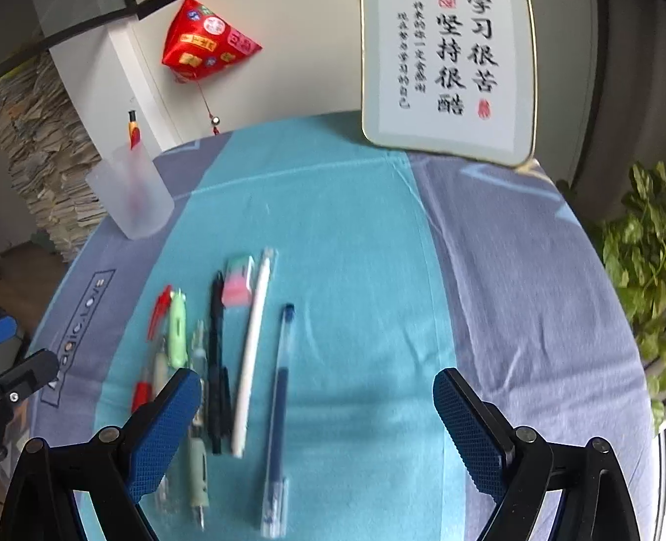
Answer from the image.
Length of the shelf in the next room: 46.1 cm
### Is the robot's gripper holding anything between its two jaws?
No, it's empty

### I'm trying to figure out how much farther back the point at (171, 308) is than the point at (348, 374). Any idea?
4.0 cm

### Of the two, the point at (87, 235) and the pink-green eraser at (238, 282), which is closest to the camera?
the pink-green eraser at (238, 282)

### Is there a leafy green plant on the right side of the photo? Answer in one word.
Yes

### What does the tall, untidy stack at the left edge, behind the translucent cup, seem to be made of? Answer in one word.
Paper

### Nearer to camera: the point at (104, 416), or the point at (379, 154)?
the point at (104, 416)

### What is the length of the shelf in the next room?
46.1 cm

